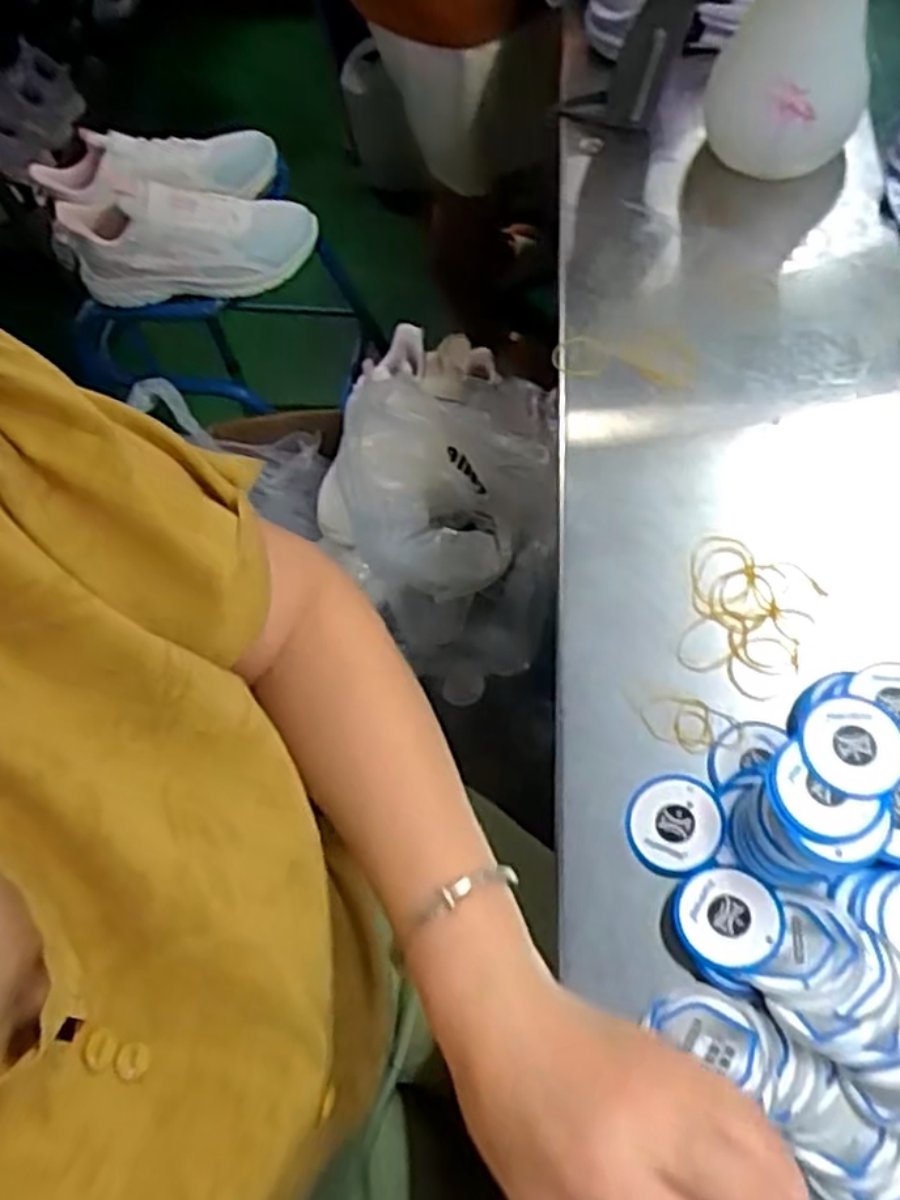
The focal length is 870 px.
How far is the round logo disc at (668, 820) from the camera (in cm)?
44.6
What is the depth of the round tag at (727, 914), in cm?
41.7
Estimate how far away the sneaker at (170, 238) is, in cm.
97.6
